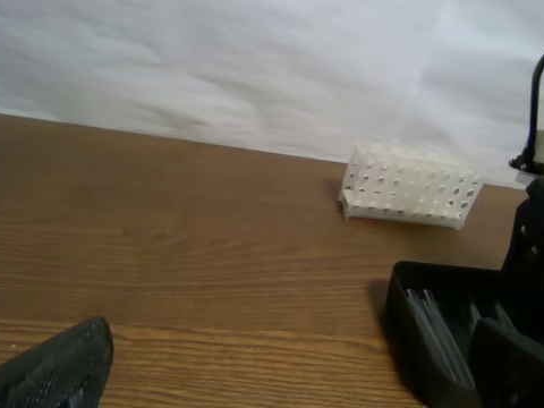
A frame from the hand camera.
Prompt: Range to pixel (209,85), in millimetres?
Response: It's 581 mm away.

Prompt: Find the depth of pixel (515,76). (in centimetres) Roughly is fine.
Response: 59 cm from the camera.

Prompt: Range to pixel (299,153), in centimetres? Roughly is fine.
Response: It's roughly 65 cm from the lens.

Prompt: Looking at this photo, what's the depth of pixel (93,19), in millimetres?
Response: Roughly 530 mm from the viewpoint.

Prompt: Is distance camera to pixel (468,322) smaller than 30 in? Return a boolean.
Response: true

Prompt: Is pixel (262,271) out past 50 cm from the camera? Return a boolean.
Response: false

